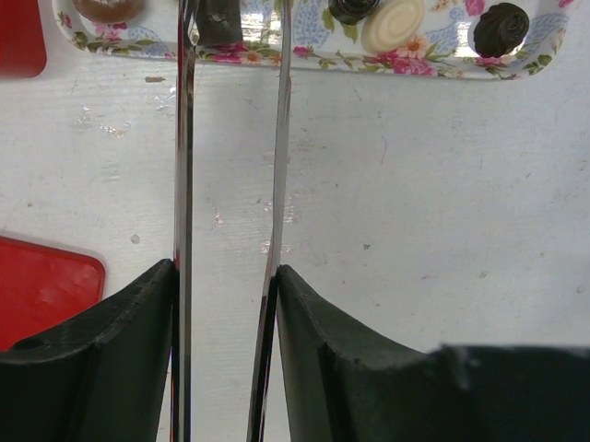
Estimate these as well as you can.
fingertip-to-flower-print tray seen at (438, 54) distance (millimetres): 203
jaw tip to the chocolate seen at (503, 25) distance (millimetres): 222
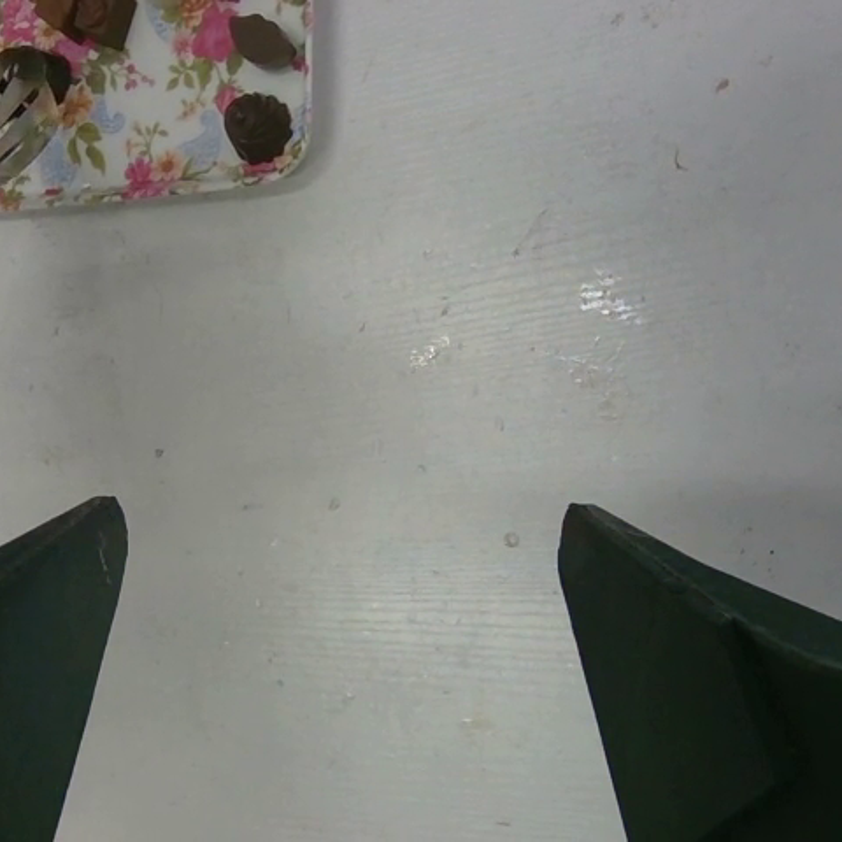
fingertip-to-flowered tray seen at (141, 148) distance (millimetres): 274
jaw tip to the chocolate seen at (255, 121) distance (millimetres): 226
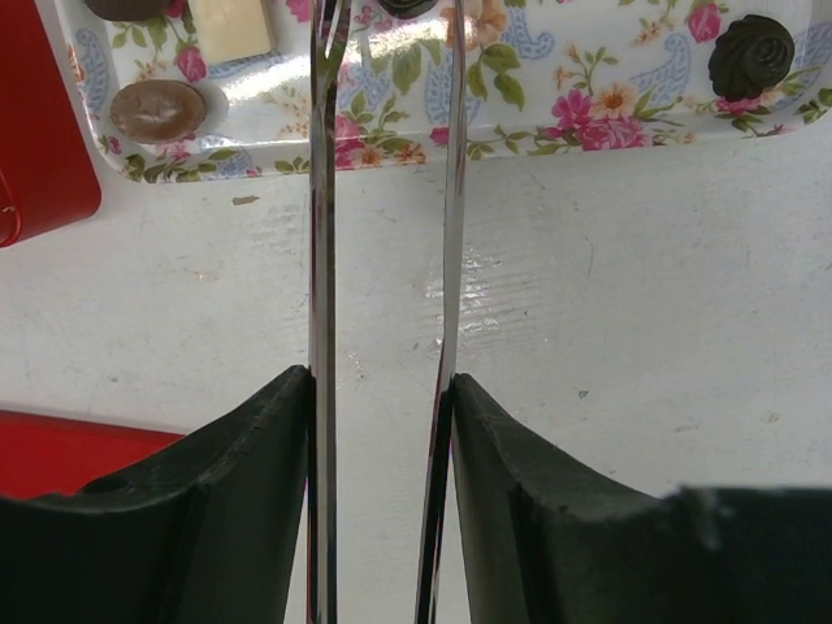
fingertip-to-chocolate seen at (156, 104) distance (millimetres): 154
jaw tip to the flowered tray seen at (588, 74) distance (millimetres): 157
